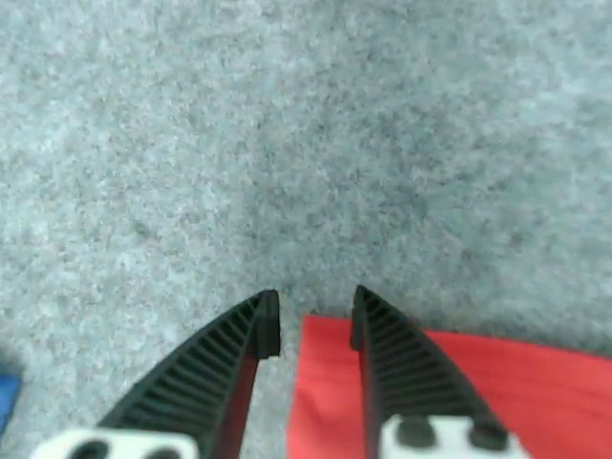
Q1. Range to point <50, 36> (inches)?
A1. ~5.5 in.

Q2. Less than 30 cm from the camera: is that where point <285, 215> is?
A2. Yes.

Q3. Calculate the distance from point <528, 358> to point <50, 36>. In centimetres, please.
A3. ~17.7 cm.

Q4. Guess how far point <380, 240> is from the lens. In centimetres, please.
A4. ~13.2 cm.

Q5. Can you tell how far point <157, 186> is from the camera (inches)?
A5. ~5.4 in.

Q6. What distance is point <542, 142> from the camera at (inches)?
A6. ~5.0 in.

